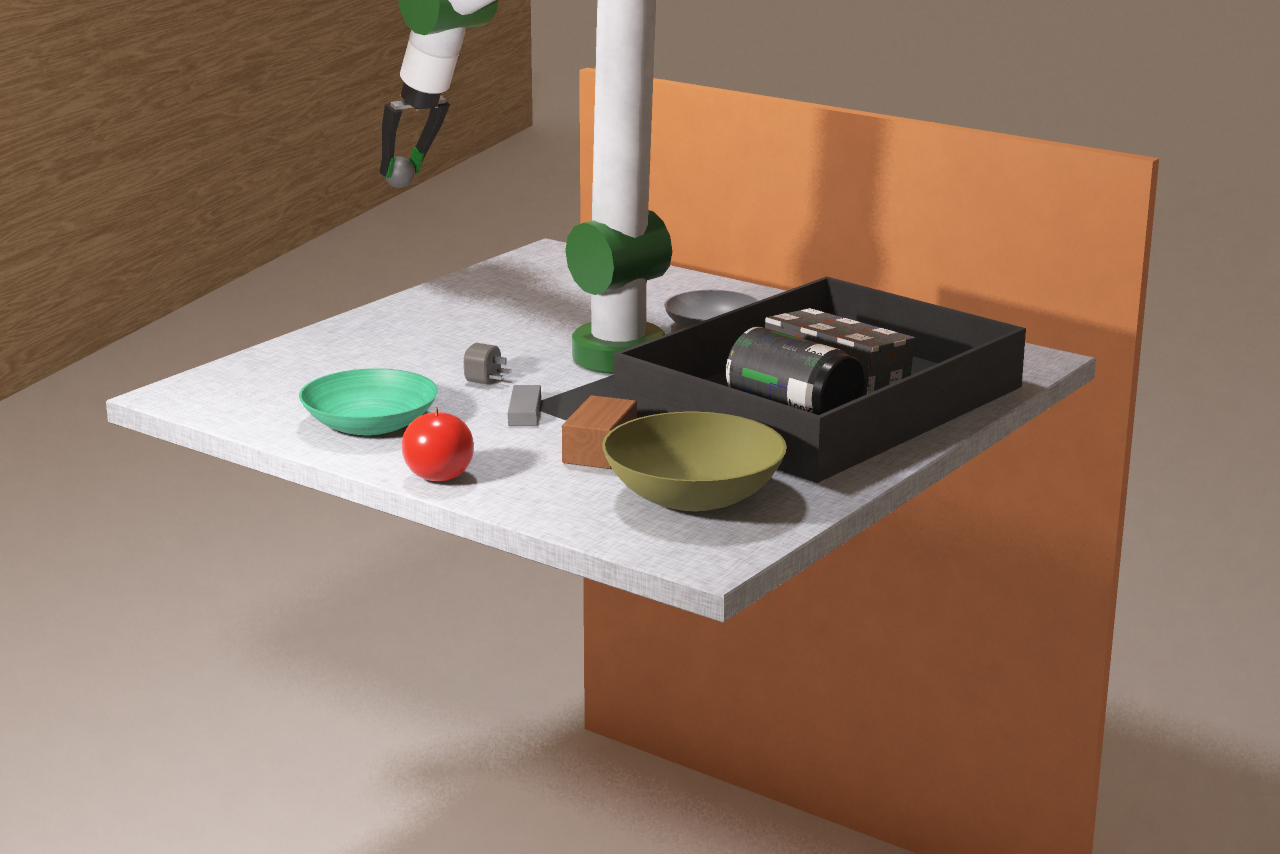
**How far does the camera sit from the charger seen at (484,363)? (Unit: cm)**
251

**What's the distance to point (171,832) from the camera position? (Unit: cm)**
322

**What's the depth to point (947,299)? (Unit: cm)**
285

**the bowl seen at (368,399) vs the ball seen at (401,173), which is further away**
ball

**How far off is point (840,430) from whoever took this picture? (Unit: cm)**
226

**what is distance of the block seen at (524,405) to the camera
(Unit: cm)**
242

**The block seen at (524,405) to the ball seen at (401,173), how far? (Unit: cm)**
57

